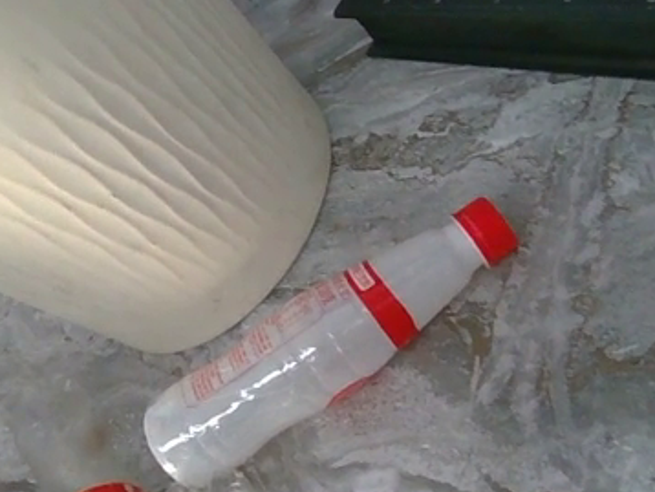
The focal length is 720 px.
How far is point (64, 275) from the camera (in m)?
0.391
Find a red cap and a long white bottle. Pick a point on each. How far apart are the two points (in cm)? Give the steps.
Red cap: pixel (480, 218), depth ≈ 32.7 cm
Long white bottle: pixel (337, 331), depth ≈ 33.5 cm
Difference in the image plane ≈ 8.3 cm
Depth difference = 33.5 − 32.7 = 0.8 cm
Distance = √(difference in the image plane² + depth difference²) = √(8.3² + 0.8²) = 8.3 cm
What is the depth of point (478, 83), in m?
0.401
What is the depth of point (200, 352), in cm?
47.0
